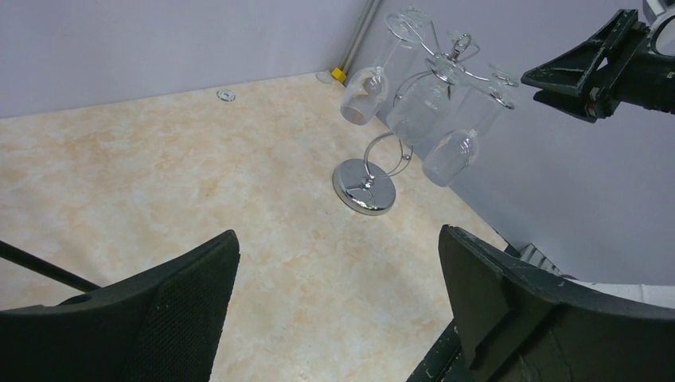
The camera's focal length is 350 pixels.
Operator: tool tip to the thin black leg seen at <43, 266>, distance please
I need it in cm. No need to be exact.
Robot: I'd put it at 37 cm.
